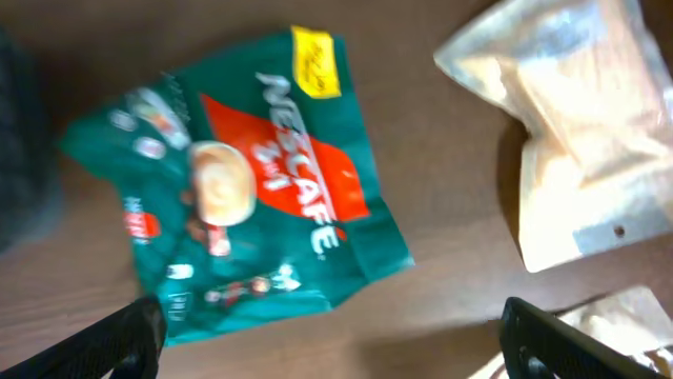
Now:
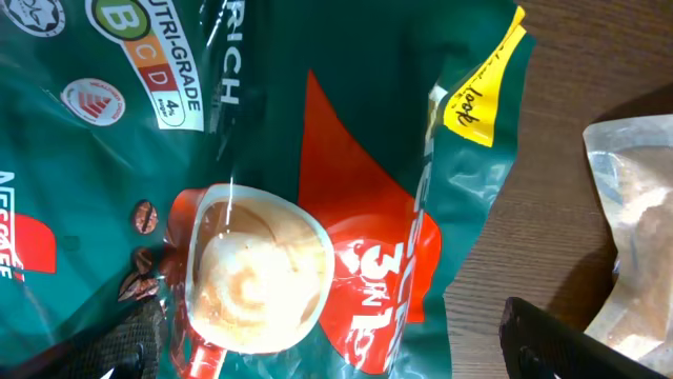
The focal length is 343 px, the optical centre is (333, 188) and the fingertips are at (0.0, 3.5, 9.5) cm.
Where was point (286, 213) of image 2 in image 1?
[218, 148]
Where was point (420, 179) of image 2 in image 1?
[271, 112]
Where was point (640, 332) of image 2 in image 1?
[552, 156]
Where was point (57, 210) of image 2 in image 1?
[156, 207]
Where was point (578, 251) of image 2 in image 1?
[492, 135]
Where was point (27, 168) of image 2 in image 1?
[142, 194]
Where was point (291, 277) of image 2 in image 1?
[231, 176]
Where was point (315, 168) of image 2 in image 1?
[221, 126]
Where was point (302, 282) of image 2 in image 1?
[236, 176]
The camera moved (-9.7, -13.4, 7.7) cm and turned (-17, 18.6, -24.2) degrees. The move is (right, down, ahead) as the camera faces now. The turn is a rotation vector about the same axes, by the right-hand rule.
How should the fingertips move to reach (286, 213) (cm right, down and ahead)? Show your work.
In image 1: (218, 148)
Lens distortion: small
Without the rotation = (218, 148) rotated by (17, -18.6, 24.2) degrees = (115, -67)
Parallax in y = -67 - 213 = -280 px
Pixels from centre = -67 - 188 = -255 px
Depth = (focal length * move down - pixels from centre * move ahead) / parallax = (343 * (-13.4) - (-255) * 7.7) / (-280) = (-4596.2 - (-1963.5)) / (-280) = -2632.7 / (-280) = 9.4 cm
Right of the camera = (x - centre x) * depth / focal length = (286 - 333) * 9.4 / 343 = -1.3 cm
Down from the camera = (y - centre y) * depth / focal length = (213 - 188) * 9.4 / 343 = 0.7 cm
From the fingertips = (right, down, depth) - fingertips = (-1.3, 0.7, 9.4) - (0.0, 3.5, 9.5) = (-1.3, -2.8, -0.1) cm
Between the fingers? no
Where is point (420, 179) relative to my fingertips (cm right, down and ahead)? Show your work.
In image 1: (271, 112)
Lens distortion: small
Without the rotation = (271, 112) rotated by (17, -18.6, 24.2) degrees = (202, -72)
Parallax in y = -72 - 179 = -251 px
Pixels from centre = -72 - 188 = -260 px
Depth = (focal length * move down - pixels from centre * move ahead) / parallax = (343 * (-13.4) - (-260) * 7.7) / (-251) = (-4596.2 - (-2002)) / (-251) = -2594.2 / (-251) = 10.3 cm
Right of the camera = (x - centre x) * depth / focal length = (420 - 333) * 10.3 / 343 = 2.6 cm
Down from the camera = (y - centre y) * depth / focal length = (179 - 188) * 10.3 / 343 = -0.3 cm
From the fingertips = (right, down, depth) - fingertips = (2.6, -0.3, 10.3) - (0.0, 3.5, 9.5) = (2.6, -3.8, 0.8) cm
Between the fingers? no
